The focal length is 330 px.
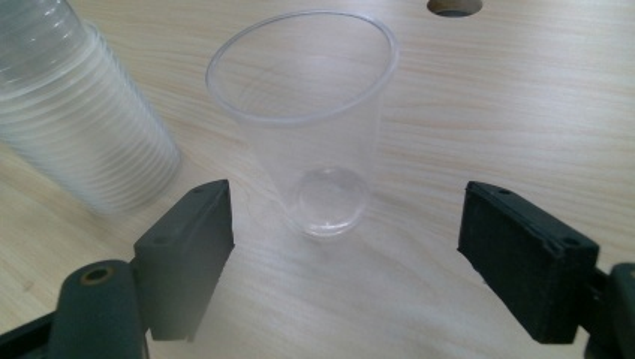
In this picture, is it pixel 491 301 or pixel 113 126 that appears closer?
pixel 491 301

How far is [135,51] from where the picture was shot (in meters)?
0.34

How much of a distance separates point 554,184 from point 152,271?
0.644 ft

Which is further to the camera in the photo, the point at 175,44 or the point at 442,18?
the point at 175,44

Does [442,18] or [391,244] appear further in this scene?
[442,18]

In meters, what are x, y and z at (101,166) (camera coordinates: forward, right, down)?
(0.176, -0.118, -0.007)

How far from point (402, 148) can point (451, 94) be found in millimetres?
63

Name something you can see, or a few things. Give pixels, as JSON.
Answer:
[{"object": "single cup", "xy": [312, 127]}]

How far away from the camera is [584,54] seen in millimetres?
237

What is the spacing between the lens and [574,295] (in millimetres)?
68

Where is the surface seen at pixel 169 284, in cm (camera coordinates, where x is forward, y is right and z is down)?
(6.7, -3.1, 2.2)

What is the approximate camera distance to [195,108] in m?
0.26

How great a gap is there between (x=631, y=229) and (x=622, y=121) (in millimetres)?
78

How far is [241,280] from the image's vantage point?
167 millimetres

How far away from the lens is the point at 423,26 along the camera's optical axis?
0.29m

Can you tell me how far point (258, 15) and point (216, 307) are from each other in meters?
0.30

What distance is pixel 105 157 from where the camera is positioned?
175 millimetres

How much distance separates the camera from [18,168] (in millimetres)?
248
